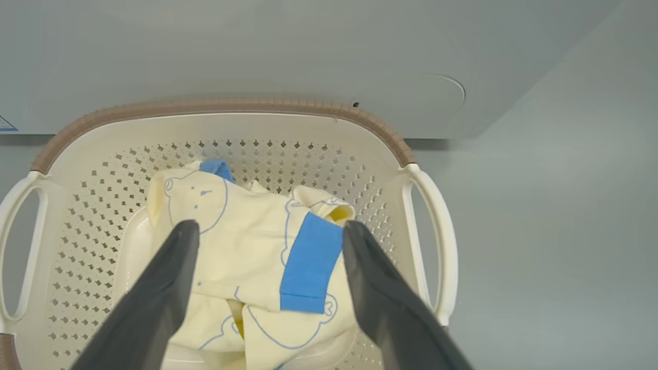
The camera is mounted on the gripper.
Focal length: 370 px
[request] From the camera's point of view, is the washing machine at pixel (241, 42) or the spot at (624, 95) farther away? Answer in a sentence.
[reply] It's the spot at (624, 95).
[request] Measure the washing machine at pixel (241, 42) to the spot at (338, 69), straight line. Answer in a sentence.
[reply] That's roughly 8.3 cm.
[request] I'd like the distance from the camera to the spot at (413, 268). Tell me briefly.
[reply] Looks like 26.8 cm.
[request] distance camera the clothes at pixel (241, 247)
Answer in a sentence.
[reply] It's roughly 26.3 cm from the lens.
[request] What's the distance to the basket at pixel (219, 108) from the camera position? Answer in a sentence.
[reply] Its depth is about 29.8 cm.
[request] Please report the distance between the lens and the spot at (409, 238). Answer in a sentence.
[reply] The camera is 28.0 cm from the spot at (409, 238).
